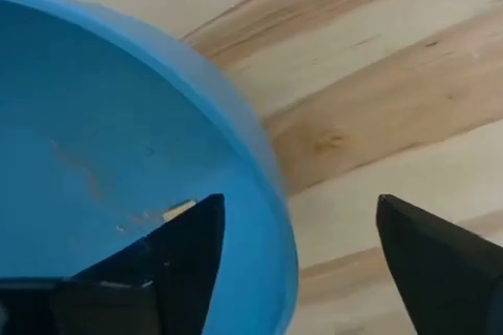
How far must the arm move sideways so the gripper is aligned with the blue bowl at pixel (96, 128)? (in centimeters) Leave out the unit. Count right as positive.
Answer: -8.8
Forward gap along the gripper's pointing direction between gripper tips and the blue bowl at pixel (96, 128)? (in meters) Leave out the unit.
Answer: 0.048
